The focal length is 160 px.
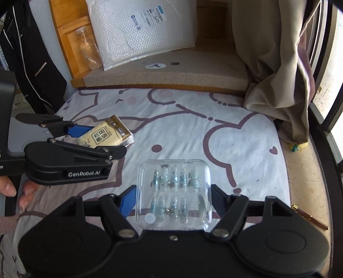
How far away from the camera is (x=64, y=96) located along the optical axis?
0.531 m

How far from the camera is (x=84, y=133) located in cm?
20.7

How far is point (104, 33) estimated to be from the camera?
407mm

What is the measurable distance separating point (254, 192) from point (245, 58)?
45.2 cm

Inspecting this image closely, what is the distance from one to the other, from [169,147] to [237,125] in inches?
6.85

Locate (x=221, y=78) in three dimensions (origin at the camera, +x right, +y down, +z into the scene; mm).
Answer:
(129, -193, 400)

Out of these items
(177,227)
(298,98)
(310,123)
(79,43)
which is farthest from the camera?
(79,43)

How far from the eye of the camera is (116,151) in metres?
0.186

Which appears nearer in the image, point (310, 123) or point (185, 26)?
point (310, 123)

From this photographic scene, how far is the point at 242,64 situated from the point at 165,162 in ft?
1.589

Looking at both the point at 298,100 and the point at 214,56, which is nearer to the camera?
the point at 298,100

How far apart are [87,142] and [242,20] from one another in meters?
0.602

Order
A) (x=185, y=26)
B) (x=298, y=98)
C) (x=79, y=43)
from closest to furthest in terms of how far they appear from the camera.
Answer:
(x=298, y=98) < (x=79, y=43) < (x=185, y=26)

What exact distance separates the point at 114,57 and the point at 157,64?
0.165m

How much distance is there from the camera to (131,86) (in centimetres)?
48.3

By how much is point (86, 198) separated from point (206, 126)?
30.0 centimetres

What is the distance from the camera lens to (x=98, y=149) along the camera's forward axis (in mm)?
157

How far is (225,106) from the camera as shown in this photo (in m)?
0.411

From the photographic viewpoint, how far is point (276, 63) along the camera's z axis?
13.30 inches

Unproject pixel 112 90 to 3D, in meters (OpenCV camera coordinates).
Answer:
(-0.213, -0.195, 0.485)

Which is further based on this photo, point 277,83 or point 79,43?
point 79,43

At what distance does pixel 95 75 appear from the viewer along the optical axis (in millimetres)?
471

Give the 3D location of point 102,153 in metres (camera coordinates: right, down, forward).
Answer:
(-0.076, 0.006, 0.154)
